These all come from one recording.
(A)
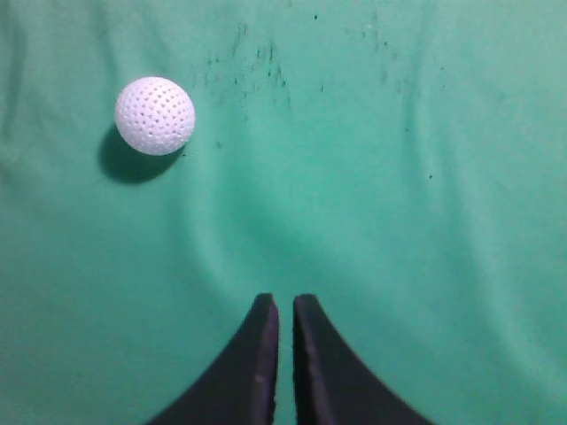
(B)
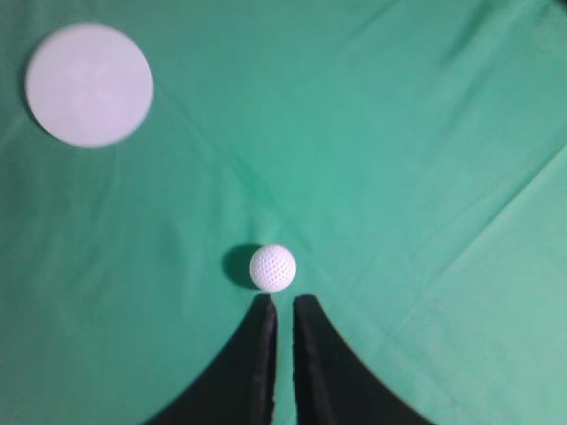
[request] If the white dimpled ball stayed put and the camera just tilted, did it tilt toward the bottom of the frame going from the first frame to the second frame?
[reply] no
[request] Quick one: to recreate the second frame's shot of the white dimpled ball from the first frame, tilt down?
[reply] no
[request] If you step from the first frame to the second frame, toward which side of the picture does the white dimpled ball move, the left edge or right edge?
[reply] right edge
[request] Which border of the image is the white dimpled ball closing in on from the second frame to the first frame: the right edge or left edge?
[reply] left edge
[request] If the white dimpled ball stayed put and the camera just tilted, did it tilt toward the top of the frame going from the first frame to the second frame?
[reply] yes
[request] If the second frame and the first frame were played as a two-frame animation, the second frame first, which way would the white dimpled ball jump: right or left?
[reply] left
